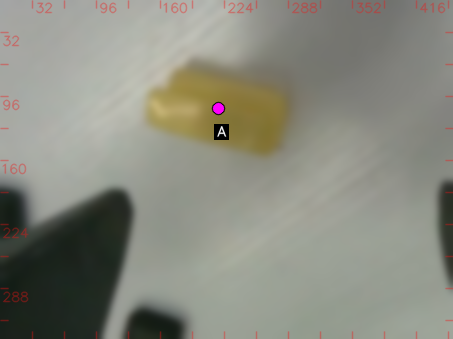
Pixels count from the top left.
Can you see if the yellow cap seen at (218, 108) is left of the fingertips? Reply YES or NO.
YES

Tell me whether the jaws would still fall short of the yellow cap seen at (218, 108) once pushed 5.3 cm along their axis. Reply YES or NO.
NO

